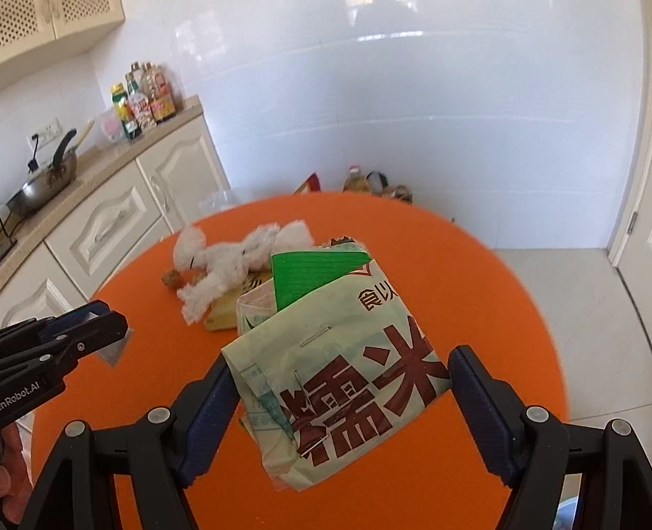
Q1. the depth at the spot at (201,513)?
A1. Roughly 15.7 centimetres from the viewpoint.

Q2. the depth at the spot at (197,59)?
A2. Roughly 95.4 centimetres from the viewpoint.

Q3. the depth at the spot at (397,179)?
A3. Roughly 113.5 centimetres from the viewpoint.

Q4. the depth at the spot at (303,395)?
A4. Roughly 10.3 centimetres from the viewpoint.

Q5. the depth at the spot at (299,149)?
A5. Roughly 114.0 centimetres from the viewpoint.

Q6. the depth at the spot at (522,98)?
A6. Roughly 80.1 centimetres from the viewpoint.

